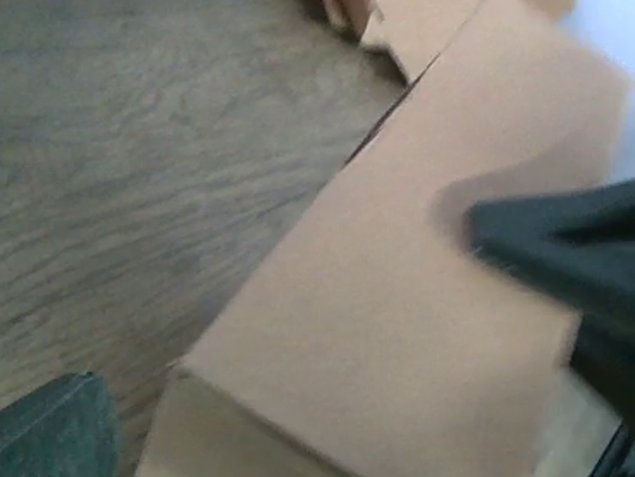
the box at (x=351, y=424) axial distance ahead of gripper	1.4 cm
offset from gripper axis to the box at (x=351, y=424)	0.9 cm to the left, 1.7 cm down
